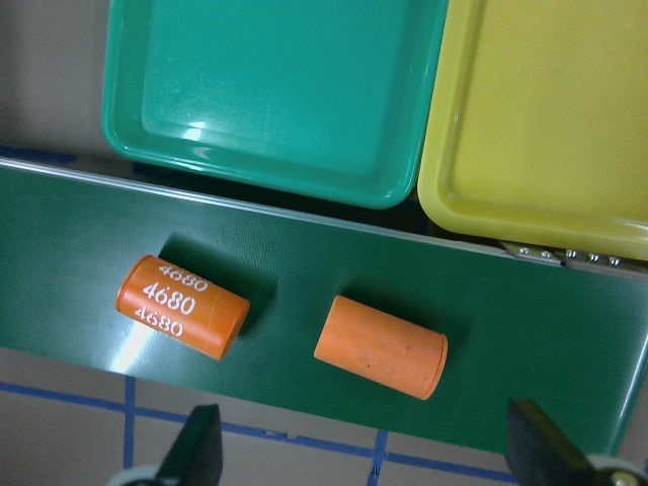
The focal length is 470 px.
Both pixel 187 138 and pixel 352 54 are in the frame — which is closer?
pixel 352 54

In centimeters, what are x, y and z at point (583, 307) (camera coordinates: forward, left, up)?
(31.9, -17.5, -4.4)

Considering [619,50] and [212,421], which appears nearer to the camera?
[212,421]

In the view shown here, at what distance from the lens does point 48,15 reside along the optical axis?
0.383 m

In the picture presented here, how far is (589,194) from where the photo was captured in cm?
36.5

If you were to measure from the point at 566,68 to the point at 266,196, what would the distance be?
0.810 ft

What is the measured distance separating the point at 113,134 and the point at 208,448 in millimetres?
312

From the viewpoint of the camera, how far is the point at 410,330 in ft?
1.035

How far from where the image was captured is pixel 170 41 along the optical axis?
0.373 m

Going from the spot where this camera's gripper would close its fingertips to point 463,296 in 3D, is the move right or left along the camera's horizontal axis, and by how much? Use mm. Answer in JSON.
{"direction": "right", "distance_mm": 83}

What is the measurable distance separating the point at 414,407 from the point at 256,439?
177 millimetres

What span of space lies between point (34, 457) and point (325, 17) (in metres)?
0.511

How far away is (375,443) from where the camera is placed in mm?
436

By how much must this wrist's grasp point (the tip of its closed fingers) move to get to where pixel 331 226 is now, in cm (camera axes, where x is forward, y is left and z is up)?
(16.6, 0.8, 6.9)

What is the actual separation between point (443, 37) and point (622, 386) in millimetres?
275

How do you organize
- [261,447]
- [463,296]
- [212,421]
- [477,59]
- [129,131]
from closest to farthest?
[212,421] < [463,296] < [477,59] < [129,131] < [261,447]

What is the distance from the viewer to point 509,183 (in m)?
0.370

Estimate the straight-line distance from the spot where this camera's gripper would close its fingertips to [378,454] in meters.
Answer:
0.313

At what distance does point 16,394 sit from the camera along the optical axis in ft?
1.537

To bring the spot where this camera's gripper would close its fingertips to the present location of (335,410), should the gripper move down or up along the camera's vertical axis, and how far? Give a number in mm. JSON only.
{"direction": "down", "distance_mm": 70}

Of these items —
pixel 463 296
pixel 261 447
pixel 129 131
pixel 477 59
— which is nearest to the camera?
pixel 463 296

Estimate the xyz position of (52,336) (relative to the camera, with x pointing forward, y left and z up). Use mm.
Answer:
(369, 215, -74)

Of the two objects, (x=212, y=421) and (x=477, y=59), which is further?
(x=477, y=59)

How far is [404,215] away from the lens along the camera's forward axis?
1.261ft

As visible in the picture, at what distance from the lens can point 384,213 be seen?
38.5 cm

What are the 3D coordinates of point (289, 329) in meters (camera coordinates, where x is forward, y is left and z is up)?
(0.348, 0.027, -0.064)

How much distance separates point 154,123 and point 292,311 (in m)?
0.194
